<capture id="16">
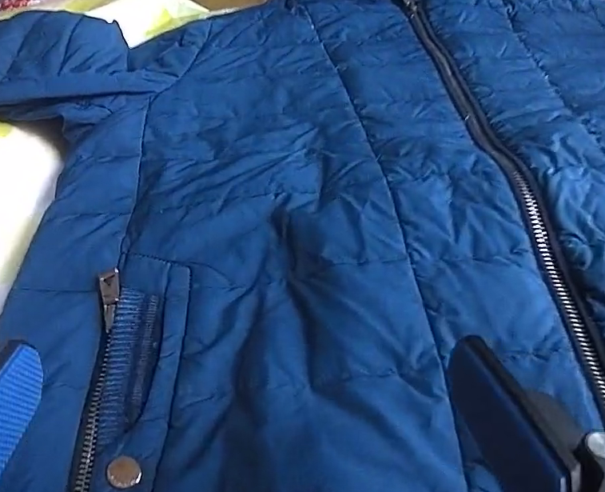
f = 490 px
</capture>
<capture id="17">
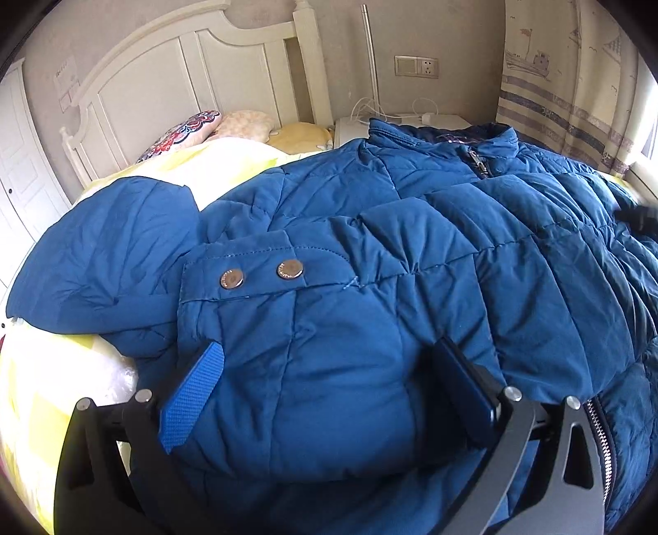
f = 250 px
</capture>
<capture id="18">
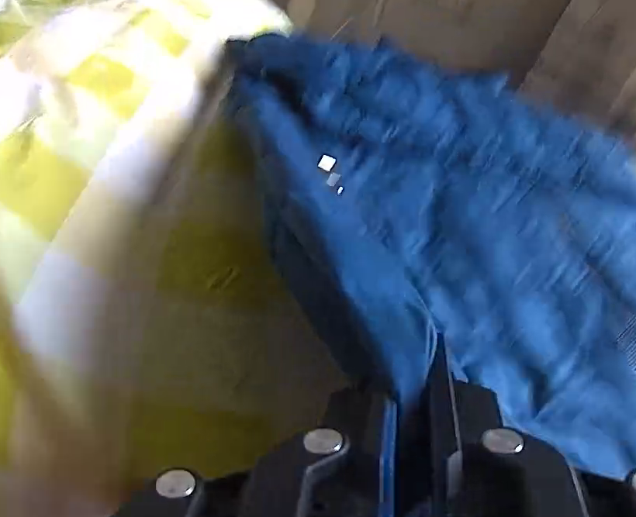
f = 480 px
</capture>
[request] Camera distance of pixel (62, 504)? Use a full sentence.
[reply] The camera sees pixel (62, 504) at a depth of 14.6cm.
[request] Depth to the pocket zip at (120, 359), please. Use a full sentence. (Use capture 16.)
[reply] The camera is separated from the pocket zip at (120, 359) by 18.5cm.
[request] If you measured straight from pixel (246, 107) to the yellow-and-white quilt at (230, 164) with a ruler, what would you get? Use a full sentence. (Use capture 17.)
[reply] The yellow-and-white quilt at (230, 164) lies at a distance from pixel (246, 107) of about 73.4cm.
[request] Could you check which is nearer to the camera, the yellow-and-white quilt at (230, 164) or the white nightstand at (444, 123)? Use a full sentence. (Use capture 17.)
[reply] Of the yellow-and-white quilt at (230, 164) and the white nightstand at (444, 123), nearest the camera position is the yellow-and-white quilt.
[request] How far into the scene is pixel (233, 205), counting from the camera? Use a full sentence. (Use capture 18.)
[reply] From where the picture was taken, pixel (233, 205) is about 28.0cm away.
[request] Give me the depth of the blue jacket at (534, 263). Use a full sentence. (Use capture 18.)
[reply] Looking through the camera, the blue jacket at (534, 263) is about 28.7cm away.
